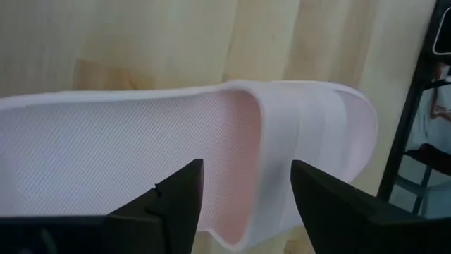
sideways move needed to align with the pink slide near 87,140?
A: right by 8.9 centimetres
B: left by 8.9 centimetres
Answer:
B
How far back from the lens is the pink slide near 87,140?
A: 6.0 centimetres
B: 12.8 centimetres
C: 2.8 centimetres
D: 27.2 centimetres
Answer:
B
